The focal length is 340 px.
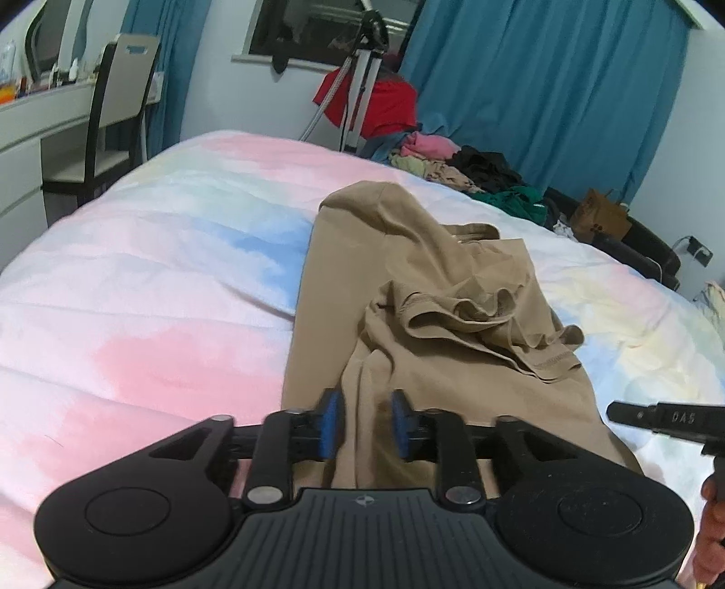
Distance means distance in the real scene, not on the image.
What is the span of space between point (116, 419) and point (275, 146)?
54.3 cm

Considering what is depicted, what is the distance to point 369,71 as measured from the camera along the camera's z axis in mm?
1027

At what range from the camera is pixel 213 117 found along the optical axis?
1409mm

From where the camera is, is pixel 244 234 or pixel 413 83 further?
pixel 413 83

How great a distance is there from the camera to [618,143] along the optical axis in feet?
4.485

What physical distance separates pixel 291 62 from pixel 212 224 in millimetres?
1492

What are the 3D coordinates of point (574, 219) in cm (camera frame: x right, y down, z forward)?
(118.5, -52.7, 157.5)

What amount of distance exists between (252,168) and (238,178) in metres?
0.046

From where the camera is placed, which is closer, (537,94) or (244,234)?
(244,234)

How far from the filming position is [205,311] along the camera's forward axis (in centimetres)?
23.0

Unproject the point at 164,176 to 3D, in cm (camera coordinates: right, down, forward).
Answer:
(-27.2, -18.9, 37.9)

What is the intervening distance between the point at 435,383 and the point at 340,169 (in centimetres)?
47.4

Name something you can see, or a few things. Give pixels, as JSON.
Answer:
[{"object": "tan shirt", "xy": [453, 290]}]

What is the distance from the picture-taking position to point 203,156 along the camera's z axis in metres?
0.447

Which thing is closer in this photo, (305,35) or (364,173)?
(364,173)

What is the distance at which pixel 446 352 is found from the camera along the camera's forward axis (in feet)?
0.673

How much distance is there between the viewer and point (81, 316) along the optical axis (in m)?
0.178

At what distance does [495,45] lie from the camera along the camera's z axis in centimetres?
112.8
